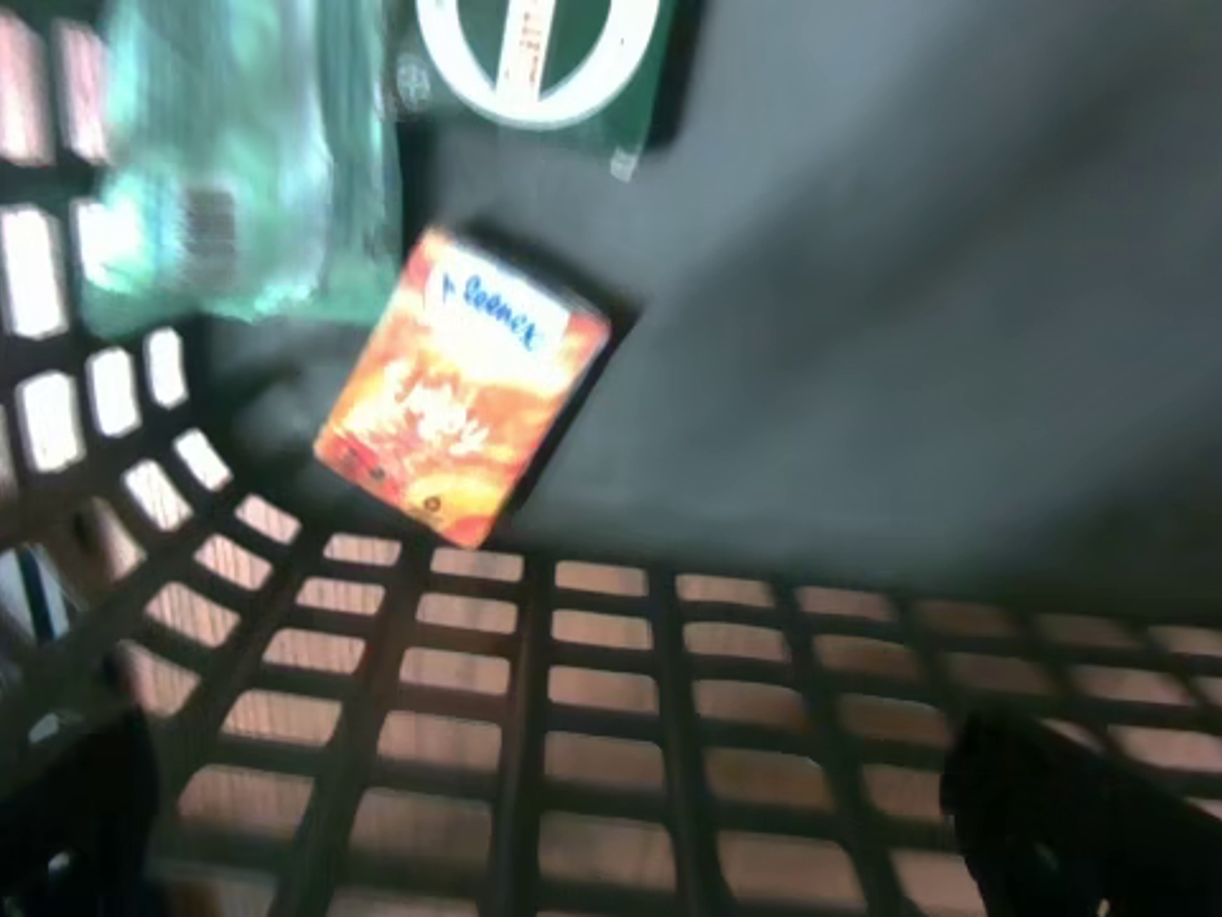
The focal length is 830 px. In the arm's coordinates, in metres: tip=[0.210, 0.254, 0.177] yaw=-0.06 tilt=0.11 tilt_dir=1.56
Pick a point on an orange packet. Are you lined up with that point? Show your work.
Orange packet: pixel (464, 385)
Going straight down, the gripper lands at: (542, 417)
Offset right in the image ≈ -0.021 m
Offset up in the image ≈ 0.008 m
Image right, in the arm's axes = (cos(yaw), sin(yaw)) = (cos(-0.06), sin(-0.06)) = (0.998, -0.060)
Image up, in the arm's axes = (-sin(yaw), cos(yaw)) = (0.060, 0.998)
Move = offset right × image right + offset up × image up = -0.021 × (0.998, -0.060) + 0.008 × (0.060, 0.998) = (-0.020, 0.009) m
Goal = tip + move = (0.210, 0.254) + (-0.020, 0.009) = (0.190, 0.263) m
Distance to move = √((-0.020)² + 0.009²) = 0.022 m
Lined up (within 0.02 m)? 0.022 ≥ 0.02, so no
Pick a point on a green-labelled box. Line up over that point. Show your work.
Green-labelled box: pixel (546, 52)
Going straight down, the gripper lands at: (542, 417)
Offset right in the image ≈ 0.000 m
Offset up in the image ≈ 0.088 m
Image right, in the arm's axes = (cos(yaw), sin(yaw)) = (cos(-0.06), sin(-0.06)) = (0.998, -0.060)
Image up, in the arm's axes = (-sin(yaw), cos(yaw)) = (0.060, 0.998)
Move = offset right × image right + offset up × image up = 0.000 × (0.998, -0.060) + 0.088 × (0.060, 0.998) = (0.005, 0.088) m
Goal = tip + move = (0.210, 0.254) + (0.005, 0.088) = (0.215, 0.342) m
Distance to move = √(0.005² + 0.088²) = 0.088 m
Lined up to begin with (within 0.02 m)? 0.088 ≥ 0.02, so no
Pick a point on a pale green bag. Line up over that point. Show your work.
Pale green bag: pixel (235, 177)
Going straight down, the gripper lands at: (542, 417)
Offset right in the image ≈ -0.070 m
Offset up in the image ≈ 0.060 m
Image right, in the arm's axes = (cos(yaw), sin(yaw)) = (cos(-0.06), sin(-0.06)) = (0.998, -0.060)
Image up, in the arm's axes = (-sin(yaw), cos(yaw)) = (0.060, 0.998)
Move = offset right × image right + offset up × image up = -0.070 × (0.998, -0.060) + 0.060 × (0.060, 0.998) = (-0.066, 0.064) m
Goal = tip + move = (0.210, 0.254) + (-0.066, 0.064) = (0.144, 0.318) m
Distance to move = √((-0.066)² + 0.064²) = 0.092 m
Lined up to begin with (within 0.02 m)? 0.092 ≥ 0.02, so no
